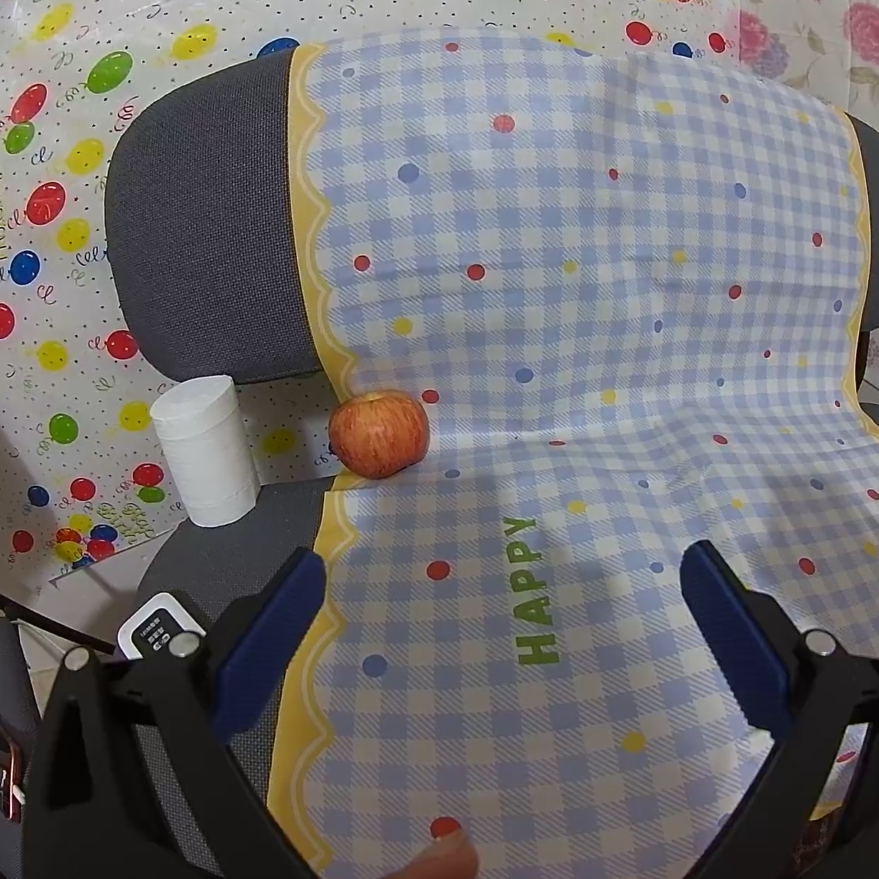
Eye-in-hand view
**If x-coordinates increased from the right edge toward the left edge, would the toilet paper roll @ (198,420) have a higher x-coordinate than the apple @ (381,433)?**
yes

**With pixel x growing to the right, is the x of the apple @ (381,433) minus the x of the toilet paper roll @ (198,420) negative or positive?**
positive

